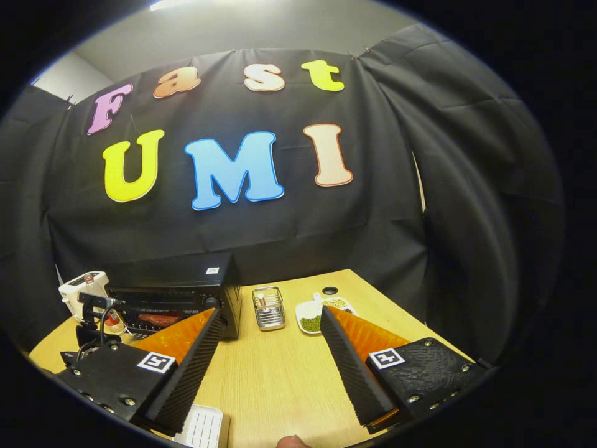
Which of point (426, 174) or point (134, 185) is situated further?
point (426, 174)

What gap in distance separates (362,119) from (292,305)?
90.2cm

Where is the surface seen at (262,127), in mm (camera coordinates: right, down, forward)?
(-124, -425, 688)

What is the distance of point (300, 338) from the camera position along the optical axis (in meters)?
0.400

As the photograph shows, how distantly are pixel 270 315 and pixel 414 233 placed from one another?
0.707 m

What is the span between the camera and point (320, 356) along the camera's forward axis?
12.85 inches

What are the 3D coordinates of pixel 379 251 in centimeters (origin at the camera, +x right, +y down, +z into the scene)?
(34.5, 12.9, 79.7)

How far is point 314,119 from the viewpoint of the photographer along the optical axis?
734mm

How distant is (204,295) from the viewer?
357mm

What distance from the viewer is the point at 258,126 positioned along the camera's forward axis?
26.91 inches

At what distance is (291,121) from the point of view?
71.3cm

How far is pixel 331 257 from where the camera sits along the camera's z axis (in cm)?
78.4

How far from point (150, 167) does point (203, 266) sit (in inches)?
20.37

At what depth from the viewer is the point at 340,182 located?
0.764 m

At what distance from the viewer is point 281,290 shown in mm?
663

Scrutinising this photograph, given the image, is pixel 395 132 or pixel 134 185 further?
pixel 395 132

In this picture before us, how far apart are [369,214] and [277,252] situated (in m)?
0.410

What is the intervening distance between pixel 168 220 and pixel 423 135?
1.135 meters

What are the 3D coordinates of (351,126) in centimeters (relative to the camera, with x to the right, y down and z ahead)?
(24.8, -48.4, 76.8)

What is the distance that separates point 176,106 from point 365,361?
3.229ft
